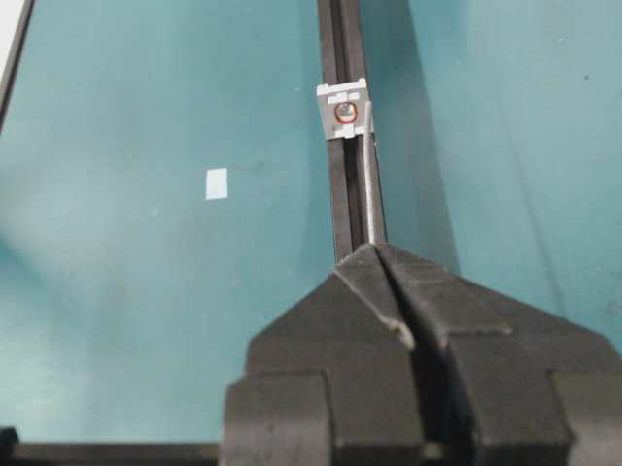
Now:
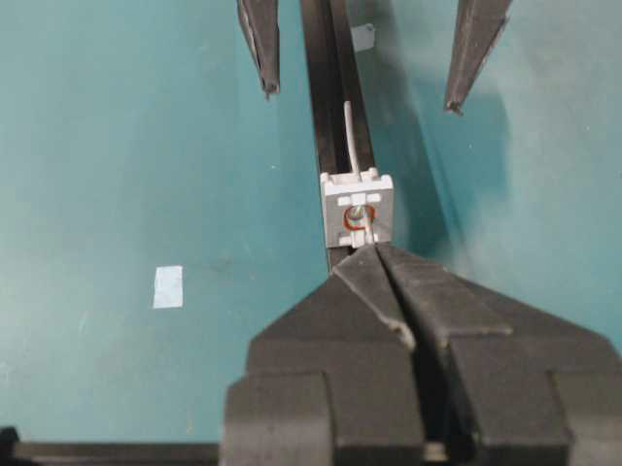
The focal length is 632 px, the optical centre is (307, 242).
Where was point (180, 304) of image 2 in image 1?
[226, 196]
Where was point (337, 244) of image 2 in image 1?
[334, 136]
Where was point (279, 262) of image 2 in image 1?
[300, 161]
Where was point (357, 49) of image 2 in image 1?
out of view
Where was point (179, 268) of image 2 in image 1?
[224, 170]
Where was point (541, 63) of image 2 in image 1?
out of view
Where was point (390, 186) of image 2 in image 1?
[365, 86]
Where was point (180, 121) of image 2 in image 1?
[223, 58]
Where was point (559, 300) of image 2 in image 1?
[520, 178]
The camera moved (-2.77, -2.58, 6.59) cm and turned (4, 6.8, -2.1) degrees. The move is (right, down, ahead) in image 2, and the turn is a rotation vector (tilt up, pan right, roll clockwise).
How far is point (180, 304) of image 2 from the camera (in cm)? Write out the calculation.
Match in image 1: (226, 196)
Lens distortion: small
Corrected for the turn = (226, 196) rotated by (-4, -6.8, 2.1) degrees = (150, 235)
Disparity in y = 235 − 304 = -69 px
Pixels from centre = 235 − 242 = -7 px
Depth = (focal length × move down − pixels from centre × move ahead) / disparity = (632 × (-2.58) − (-7) × 6.59) / (-69) = (-1630.56 − (-46.13)) / (-69) = -1584.43 / (-69) = 23.0 cm
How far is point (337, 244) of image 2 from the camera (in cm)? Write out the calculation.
Match in image 1: (334, 136)
Lens distortion: small
Corrected for the turn = (334, 136) rotated by (-4, -6.8, 2.1) degrees = (262, 180)
Disparity in x = 262 − 337 = -75 px
Pixels from centre = 262 − 307 = -45 px
Depth = (focal length × move right − pixels from centre × move ahead) / disparity = (632 × (-2.77) − (-45) × 6.59) / (-75) = (-1750.64 − (-296.55)) / (-75) = -1454.09 / (-75) = 19.4 cm
